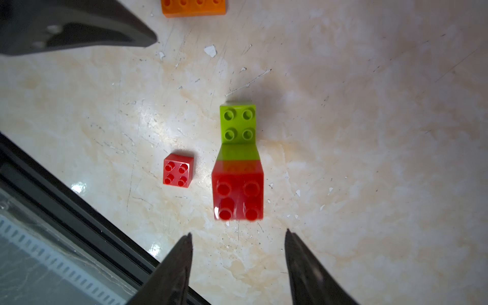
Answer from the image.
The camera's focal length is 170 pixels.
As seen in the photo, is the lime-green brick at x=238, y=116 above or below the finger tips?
The lime-green brick at x=238, y=116 appears above the finger tips in the photo.

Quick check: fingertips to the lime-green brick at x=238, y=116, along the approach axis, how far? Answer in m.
0.083 metres ahead.

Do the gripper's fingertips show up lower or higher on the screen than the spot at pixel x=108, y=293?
The gripper's fingertips are higher in the image.

